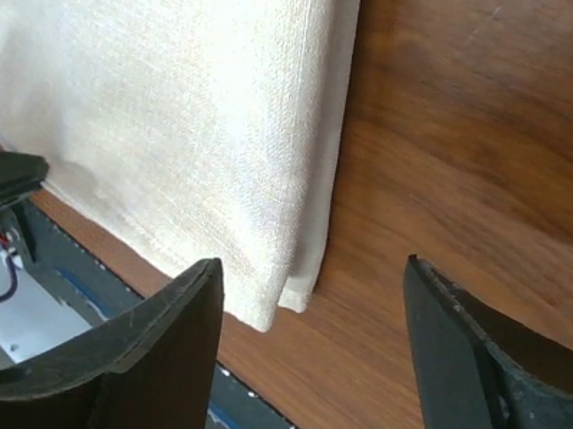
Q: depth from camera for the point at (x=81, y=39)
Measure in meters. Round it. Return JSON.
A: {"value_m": 0.27}
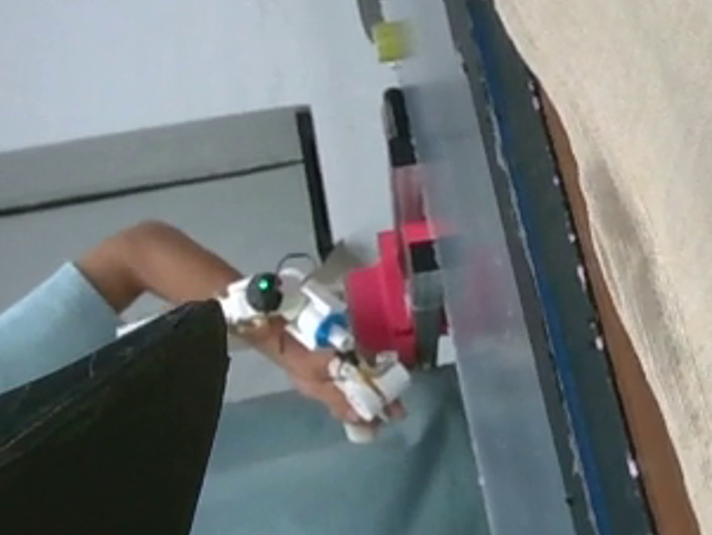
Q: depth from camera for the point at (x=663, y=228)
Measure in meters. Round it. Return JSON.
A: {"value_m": 0.20}
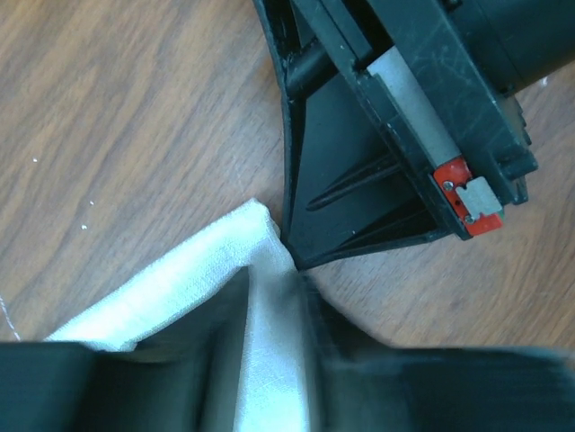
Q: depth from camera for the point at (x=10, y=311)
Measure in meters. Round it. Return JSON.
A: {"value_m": 0.16}
